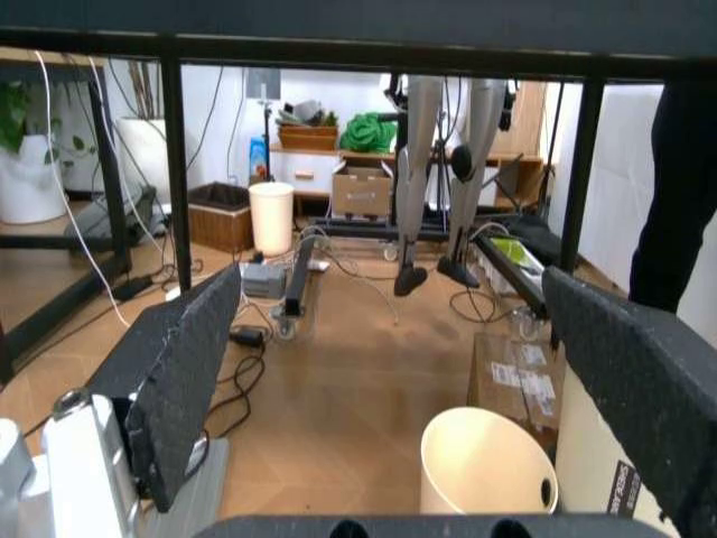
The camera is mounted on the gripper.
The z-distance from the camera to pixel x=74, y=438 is 0.06 m.
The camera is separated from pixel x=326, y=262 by 2.01 m.
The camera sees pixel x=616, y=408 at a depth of 0.10 m.
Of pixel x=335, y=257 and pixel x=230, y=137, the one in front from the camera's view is pixel x=335, y=257.
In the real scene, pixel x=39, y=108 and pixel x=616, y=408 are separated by 3.07 m, point to point.
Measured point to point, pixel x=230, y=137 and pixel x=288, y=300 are 1.70 m apart.
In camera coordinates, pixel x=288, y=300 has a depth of 1.32 m.
